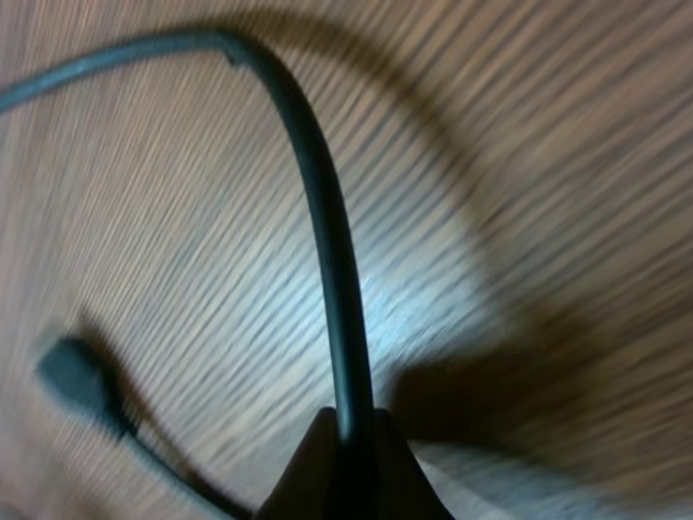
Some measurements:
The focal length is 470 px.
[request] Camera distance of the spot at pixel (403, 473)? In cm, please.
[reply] 6.5 cm
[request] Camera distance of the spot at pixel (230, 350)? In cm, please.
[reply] 12.8 cm
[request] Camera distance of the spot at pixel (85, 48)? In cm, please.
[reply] 13.9 cm
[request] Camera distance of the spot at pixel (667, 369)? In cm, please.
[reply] 6.7 cm
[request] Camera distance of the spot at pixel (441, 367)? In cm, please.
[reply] 9.0 cm
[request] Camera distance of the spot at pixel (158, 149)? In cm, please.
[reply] 12.8 cm
